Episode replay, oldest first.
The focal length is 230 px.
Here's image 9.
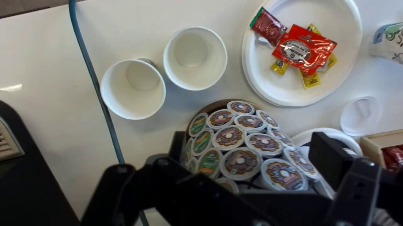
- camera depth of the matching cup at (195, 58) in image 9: 42.3 centimeters
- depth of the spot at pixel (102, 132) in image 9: 46.5 centimeters
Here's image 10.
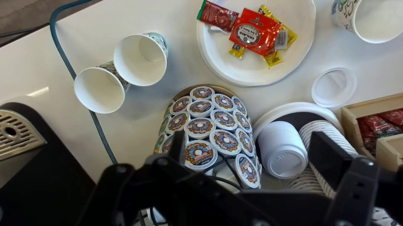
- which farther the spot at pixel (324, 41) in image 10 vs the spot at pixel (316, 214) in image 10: the spot at pixel (324, 41) in image 10
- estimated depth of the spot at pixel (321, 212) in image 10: 8.5 centimeters
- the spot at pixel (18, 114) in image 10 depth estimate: 52.7 centimeters
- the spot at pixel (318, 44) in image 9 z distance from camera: 40.4 centimeters
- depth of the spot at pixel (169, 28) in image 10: 46.3 centimeters
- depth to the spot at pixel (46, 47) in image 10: 49.3 centimeters
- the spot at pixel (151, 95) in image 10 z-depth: 53.4 centimeters
